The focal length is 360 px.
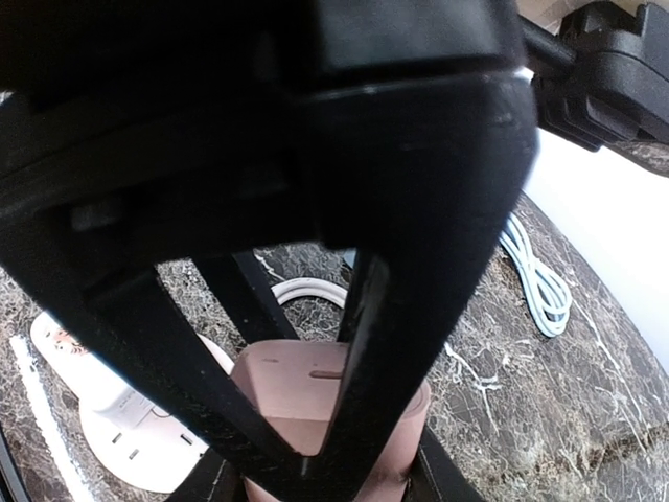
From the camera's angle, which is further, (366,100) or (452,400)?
(452,400)

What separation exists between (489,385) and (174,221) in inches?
12.82

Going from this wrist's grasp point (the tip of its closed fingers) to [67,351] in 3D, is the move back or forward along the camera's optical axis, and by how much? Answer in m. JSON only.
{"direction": "forward", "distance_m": 0.027}

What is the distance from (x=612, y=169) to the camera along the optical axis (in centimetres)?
43.2

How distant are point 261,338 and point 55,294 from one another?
6.4 centimetres

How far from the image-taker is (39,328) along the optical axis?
0.121 meters

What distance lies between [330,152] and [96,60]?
0.068ft

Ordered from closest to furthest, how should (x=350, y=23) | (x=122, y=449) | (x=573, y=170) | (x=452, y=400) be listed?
(x=350, y=23) < (x=122, y=449) < (x=452, y=400) < (x=573, y=170)

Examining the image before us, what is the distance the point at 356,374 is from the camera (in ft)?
0.138

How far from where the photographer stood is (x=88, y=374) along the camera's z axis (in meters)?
0.119

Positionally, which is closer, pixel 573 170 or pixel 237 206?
pixel 237 206

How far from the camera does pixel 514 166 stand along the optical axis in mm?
25

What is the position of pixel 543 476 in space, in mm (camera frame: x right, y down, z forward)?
(199, 204, 240)

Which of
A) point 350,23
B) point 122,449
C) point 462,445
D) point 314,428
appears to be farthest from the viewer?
point 462,445

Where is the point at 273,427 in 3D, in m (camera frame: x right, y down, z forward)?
(-0.010, 0.033, 0.062)

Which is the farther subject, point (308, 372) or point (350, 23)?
point (308, 372)

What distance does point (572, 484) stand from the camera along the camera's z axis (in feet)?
0.789

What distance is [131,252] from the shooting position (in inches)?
1.38

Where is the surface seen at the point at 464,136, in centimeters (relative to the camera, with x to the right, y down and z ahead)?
(1.1, -0.9, 2.5)

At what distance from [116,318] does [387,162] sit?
38 millimetres

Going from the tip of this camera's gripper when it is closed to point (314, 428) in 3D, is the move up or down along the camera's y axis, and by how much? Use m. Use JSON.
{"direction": "up", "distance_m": 0.019}

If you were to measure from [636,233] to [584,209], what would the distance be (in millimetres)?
101

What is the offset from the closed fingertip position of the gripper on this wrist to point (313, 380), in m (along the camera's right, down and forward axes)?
(-0.003, -0.026, -0.023)

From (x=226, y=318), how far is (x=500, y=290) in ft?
0.955

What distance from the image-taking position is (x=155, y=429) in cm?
16.3

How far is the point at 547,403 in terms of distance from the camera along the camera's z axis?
0.292m

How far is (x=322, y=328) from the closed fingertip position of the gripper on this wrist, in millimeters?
177
